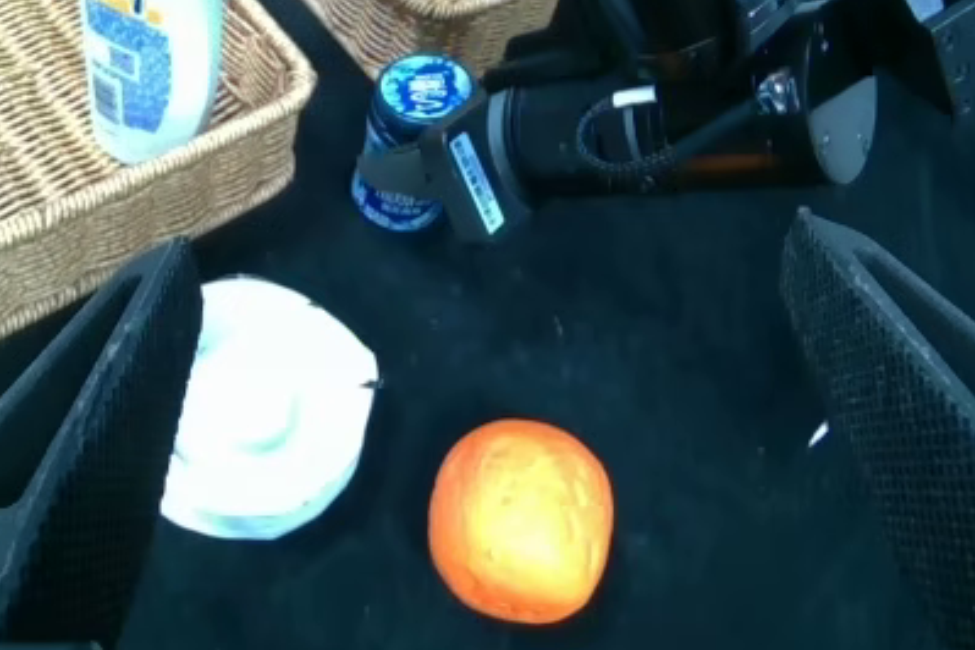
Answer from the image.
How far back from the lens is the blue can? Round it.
The camera is 0.36 m from the blue can.
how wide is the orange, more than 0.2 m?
No.
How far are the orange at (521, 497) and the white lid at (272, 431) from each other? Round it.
About 0.10 m.
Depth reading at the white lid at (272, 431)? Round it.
Looks like 0.32 m.
